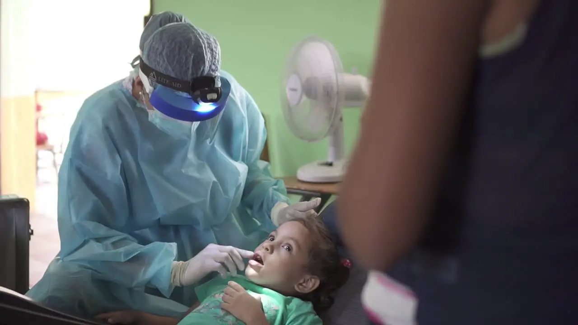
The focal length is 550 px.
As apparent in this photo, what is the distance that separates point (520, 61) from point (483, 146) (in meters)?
0.08

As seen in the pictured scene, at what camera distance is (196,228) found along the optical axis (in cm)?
171

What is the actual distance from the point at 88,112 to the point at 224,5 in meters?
1.26

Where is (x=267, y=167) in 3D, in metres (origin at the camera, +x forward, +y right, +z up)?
(1.96, -0.08, -0.02)

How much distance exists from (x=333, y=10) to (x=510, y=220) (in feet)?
5.88

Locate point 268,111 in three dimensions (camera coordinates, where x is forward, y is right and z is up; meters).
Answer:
(2.48, -0.09, 0.23)

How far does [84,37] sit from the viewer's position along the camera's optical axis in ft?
13.5

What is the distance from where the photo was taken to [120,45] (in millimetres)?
4180

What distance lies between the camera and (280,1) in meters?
2.33

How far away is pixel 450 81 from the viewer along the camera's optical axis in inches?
17.7

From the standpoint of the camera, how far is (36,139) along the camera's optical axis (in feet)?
13.5

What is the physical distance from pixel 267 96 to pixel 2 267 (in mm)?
1252

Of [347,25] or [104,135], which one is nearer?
[104,135]

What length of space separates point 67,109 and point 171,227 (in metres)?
2.94

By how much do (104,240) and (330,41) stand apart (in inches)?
46.0

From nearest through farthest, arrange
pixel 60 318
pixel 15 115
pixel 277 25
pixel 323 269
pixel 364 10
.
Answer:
pixel 60 318, pixel 323 269, pixel 364 10, pixel 277 25, pixel 15 115

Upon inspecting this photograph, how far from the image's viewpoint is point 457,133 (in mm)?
482

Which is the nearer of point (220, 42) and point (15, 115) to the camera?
point (220, 42)

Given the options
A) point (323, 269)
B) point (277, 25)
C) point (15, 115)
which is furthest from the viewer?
point (15, 115)

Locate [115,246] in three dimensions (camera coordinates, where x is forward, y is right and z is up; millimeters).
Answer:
(1455, -454, -221)

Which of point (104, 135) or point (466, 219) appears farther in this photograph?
point (104, 135)

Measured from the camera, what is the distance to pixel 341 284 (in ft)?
5.08

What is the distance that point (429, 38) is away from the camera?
1.45 feet
